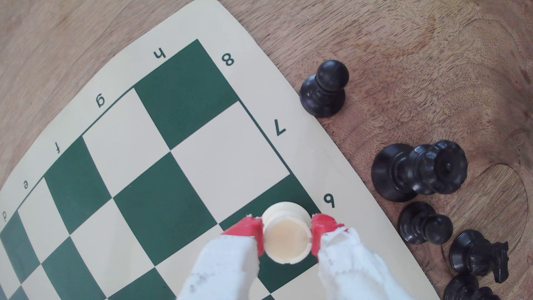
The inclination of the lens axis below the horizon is 83 deg.
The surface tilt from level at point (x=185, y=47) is 0 deg.
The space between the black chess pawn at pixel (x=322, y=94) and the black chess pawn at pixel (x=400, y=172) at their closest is 2.5 centimetres.
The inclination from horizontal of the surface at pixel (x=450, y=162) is 7 deg.
